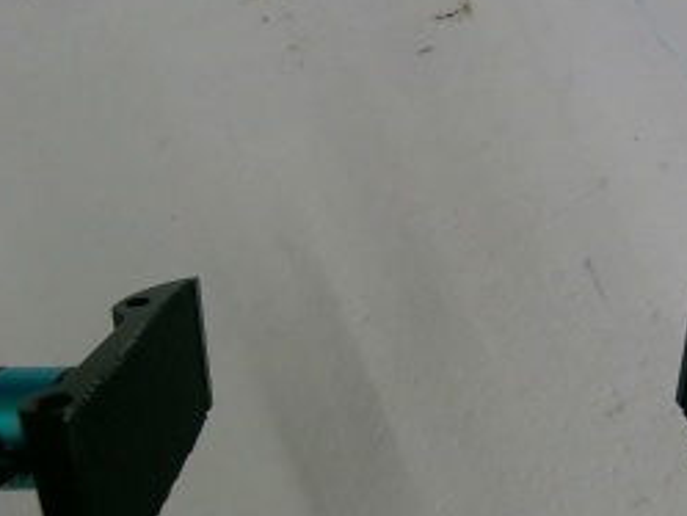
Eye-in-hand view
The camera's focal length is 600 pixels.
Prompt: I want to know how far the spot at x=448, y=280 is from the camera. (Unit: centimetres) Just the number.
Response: 18.0

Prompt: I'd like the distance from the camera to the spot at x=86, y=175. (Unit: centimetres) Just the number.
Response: 18.1

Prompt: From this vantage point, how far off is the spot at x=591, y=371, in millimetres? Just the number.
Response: 177

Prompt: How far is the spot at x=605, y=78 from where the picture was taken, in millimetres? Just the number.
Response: 194

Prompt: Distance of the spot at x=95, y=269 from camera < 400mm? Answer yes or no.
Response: yes

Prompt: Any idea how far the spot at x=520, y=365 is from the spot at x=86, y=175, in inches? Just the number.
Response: 5.5

